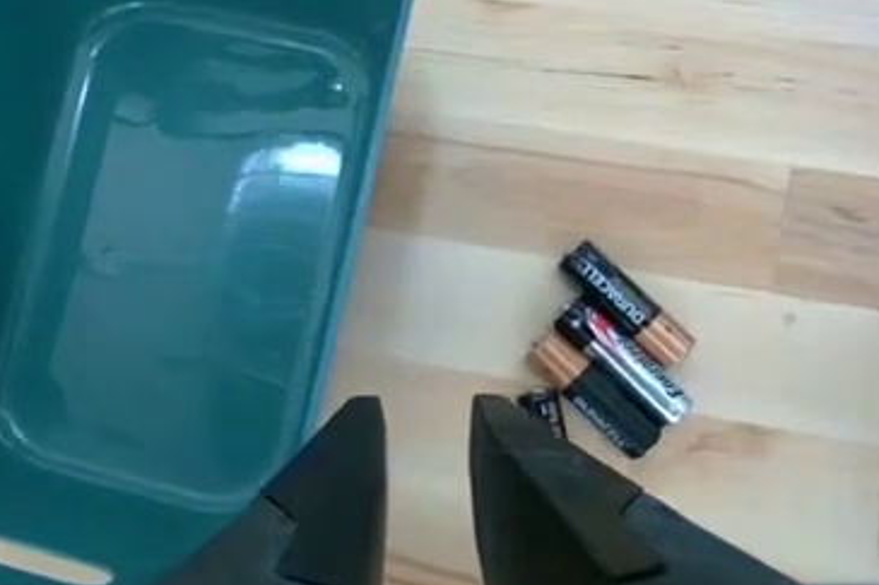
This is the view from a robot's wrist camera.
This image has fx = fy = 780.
In a left-to-right mirrored copy of this picture, which half holds the part of the darker blue-teal bin at pixel x=83, y=412: right or left?
(A) right (B) left
Answer: (A) right
Taking the dark copper-ended battery at pixel x=608, y=285 as zero, is the gripper's sideways error toward the camera's right or left?
(A) right (B) left
Answer: (B) left
